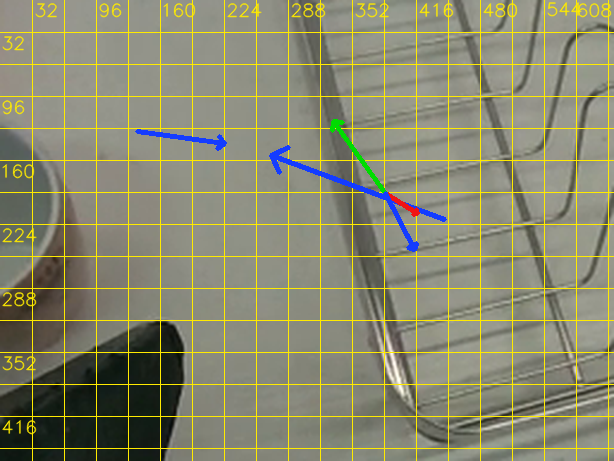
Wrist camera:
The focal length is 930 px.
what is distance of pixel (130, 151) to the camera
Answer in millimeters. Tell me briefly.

Its depth is about 406 mm.

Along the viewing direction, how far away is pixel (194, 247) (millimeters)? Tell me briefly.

The depth is 390 mm.

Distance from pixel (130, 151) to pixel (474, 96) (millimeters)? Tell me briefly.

Somewhere around 146 mm.

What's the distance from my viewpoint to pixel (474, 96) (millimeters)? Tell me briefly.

It's about 405 mm away.

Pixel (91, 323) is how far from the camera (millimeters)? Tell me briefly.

Approximately 380 mm.

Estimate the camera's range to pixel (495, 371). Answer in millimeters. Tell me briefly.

That's 368 mm.

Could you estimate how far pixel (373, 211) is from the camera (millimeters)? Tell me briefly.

Pixel (373, 211) sits about 395 mm away.

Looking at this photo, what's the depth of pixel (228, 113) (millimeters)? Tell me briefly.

Pixel (228, 113) sits about 412 mm away.

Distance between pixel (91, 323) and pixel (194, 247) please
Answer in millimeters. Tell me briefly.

48 mm

